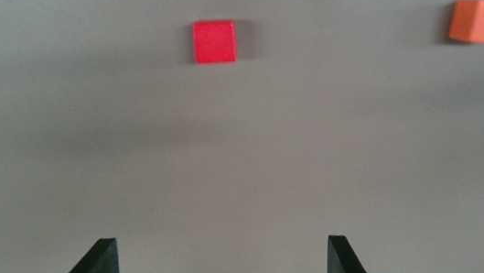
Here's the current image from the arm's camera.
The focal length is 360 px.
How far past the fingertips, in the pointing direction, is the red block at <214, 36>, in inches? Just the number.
10.6
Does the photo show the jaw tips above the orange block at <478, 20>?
no
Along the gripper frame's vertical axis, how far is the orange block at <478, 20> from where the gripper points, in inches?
up: 5.7
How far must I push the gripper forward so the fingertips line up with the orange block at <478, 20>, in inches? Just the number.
10.6
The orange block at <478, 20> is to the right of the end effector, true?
yes
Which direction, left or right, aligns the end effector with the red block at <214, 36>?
left
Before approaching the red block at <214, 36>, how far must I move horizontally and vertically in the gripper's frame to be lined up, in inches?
left: 1.1, up: 5.0
